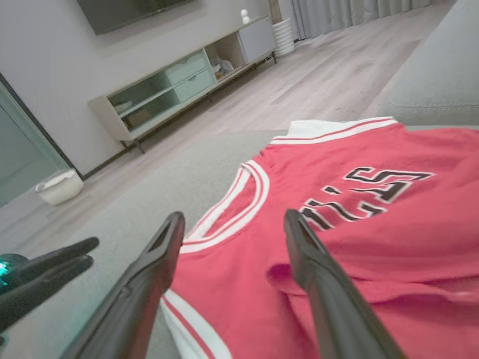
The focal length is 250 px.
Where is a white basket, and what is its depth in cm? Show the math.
Pixel: (59, 187)
Edge pixels: (41, 198), (79, 177)
Span in the image = sqrt((79 - 41)^2 + (198 - 177)^2) = 43 px
Actual span: about 29.8 cm
Depth = focal length * actual span / span in the image = 250 * 29.8 / 43 = 173.3 cm
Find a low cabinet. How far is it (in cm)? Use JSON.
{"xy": [179, 85], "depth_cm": 204.3}
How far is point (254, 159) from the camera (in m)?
0.342
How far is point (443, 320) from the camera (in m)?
0.122
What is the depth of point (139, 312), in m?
0.066
